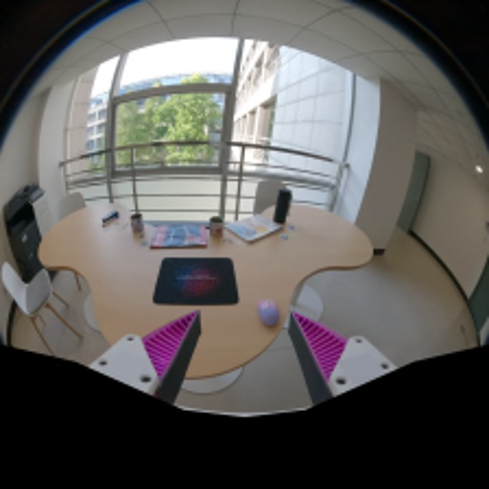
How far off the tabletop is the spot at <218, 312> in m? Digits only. 0.000
